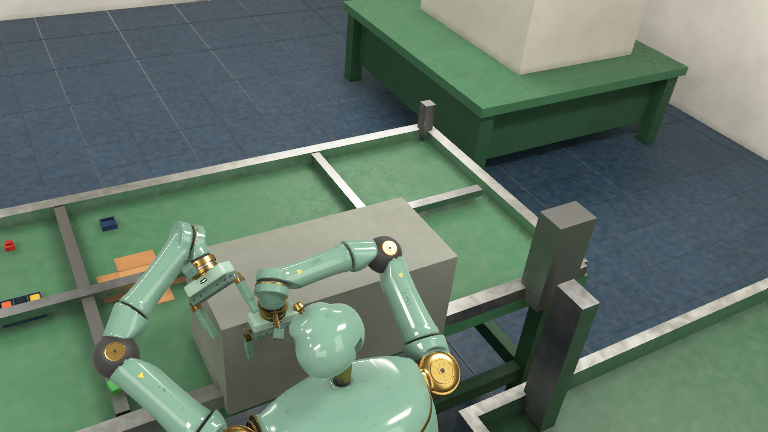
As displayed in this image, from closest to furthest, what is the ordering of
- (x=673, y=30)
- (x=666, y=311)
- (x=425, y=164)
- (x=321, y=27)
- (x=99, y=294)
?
(x=99, y=294)
(x=425, y=164)
(x=666, y=311)
(x=673, y=30)
(x=321, y=27)

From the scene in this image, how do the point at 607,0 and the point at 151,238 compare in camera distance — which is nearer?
the point at 151,238

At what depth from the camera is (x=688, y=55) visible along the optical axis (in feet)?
17.785

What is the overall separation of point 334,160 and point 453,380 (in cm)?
156.2

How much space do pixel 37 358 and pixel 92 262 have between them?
42.4 cm

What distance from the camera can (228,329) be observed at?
5.572 ft

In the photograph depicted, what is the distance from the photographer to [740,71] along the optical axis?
5072mm

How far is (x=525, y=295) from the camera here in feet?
7.698

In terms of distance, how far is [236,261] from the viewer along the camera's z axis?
74.57 inches

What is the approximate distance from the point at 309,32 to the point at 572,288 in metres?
4.921

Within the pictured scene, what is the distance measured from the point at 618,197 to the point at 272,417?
359.2cm

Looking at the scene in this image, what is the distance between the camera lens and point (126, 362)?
138.0 cm

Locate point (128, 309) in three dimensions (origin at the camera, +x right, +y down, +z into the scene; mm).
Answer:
(-525, 192, 1423)

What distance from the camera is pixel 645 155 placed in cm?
495.5

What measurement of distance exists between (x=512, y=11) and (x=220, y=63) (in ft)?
8.054

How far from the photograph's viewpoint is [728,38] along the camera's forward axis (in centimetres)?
509.4

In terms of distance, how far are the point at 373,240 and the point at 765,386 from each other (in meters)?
1.503

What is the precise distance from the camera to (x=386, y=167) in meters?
2.954

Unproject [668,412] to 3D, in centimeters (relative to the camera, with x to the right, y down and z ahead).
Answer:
(88.8, 61.3, 216.2)

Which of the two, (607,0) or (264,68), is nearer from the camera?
(607,0)

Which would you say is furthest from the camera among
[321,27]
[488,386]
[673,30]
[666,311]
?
[321,27]

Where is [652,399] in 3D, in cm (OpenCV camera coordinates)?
(85.2, 58.2, 219.8)
